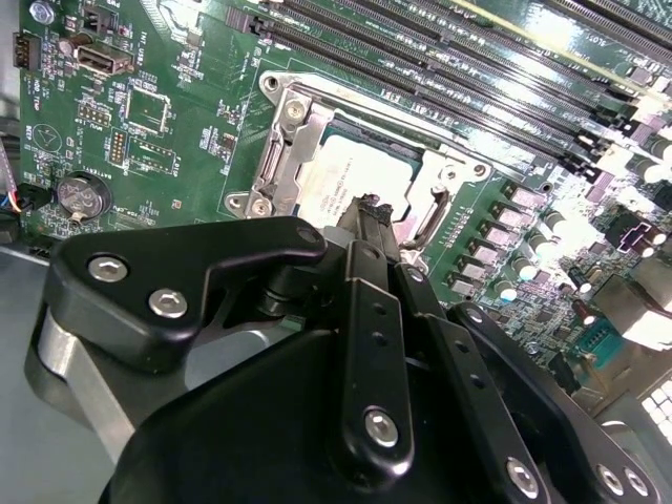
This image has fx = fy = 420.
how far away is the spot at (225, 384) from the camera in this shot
Its depth is about 6.8cm.
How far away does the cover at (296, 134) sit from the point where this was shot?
Close to 16.7cm.
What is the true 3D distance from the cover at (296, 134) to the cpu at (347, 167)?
I get 2.4cm.
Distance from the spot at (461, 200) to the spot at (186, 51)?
I'd say 12.9cm.
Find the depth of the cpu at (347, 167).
The cpu at (347, 167) sits about 17.2cm away.
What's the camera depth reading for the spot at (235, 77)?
16.3cm from the camera.
